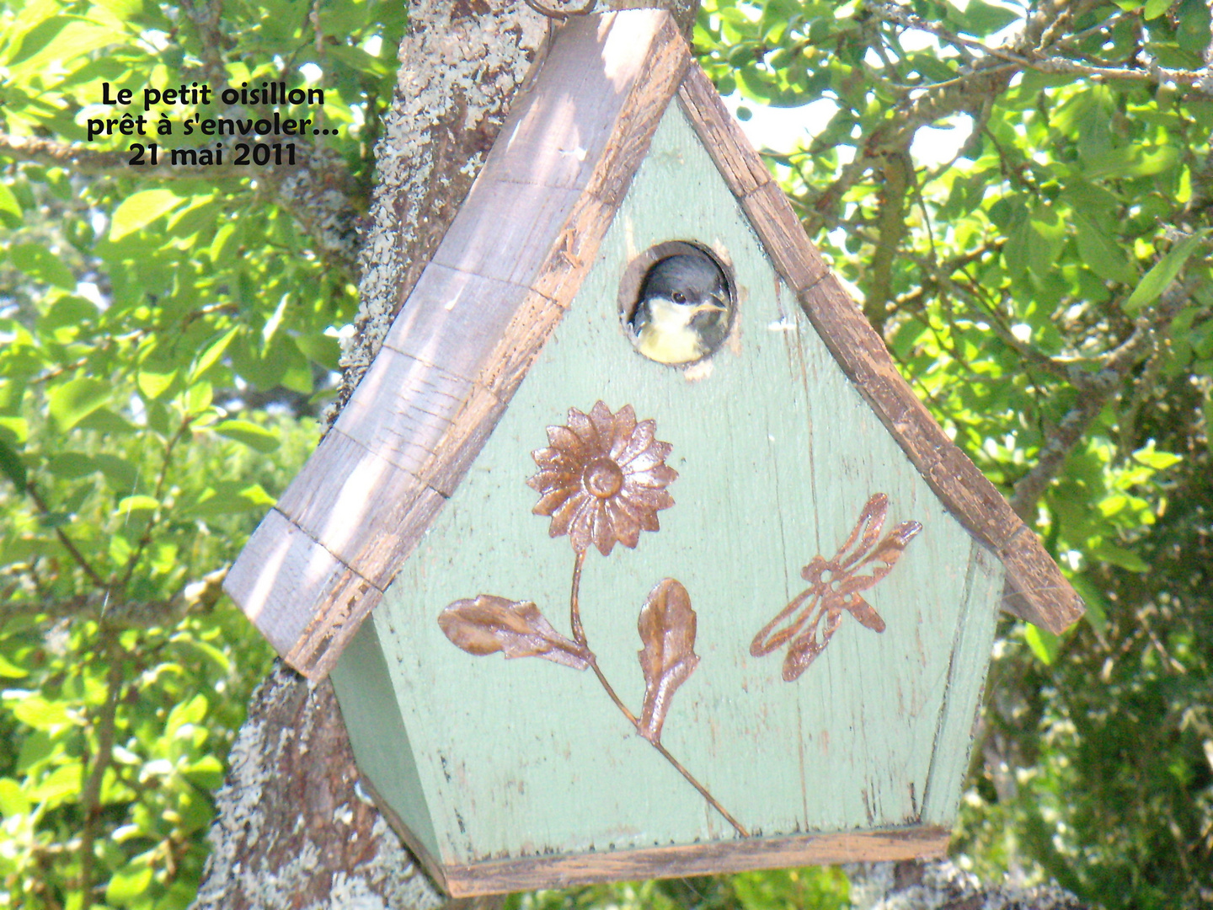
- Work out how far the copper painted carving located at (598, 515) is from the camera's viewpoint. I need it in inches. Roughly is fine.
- In camera coordinates, the copper painted carving located at (598, 515) has a depth of 19 in.
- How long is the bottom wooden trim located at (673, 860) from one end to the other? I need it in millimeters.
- The object referred to as the bottom wooden trim located at (673, 860) is roughly 170 mm long.
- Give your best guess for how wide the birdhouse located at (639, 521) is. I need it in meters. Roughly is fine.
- From the image, the width of the birdhouse located at (639, 521) is estimated at 0.24 m.
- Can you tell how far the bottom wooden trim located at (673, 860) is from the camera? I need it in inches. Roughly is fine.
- The distance between the lens and the bottom wooden trim located at (673, 860) is 20 in.
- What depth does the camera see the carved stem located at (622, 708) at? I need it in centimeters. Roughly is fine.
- The carved stem located at (622, 708) appears at a camera distance of 48 cm.
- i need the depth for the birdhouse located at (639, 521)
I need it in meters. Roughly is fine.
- Relative to the camera, the birdhouse located at (639, 521) sits at a depth of 0.48 m.
